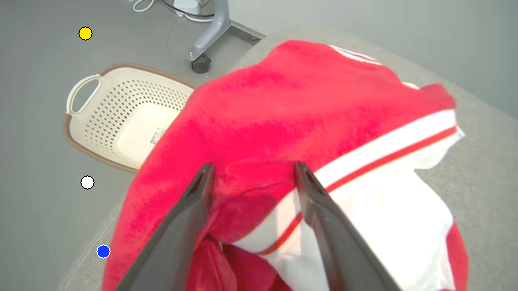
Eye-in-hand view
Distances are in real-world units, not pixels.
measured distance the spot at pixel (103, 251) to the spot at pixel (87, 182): 49.8 cm
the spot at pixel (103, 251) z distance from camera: 15.3 cm
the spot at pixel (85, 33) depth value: 76.8 cm
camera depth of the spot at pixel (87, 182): 51.9 cm
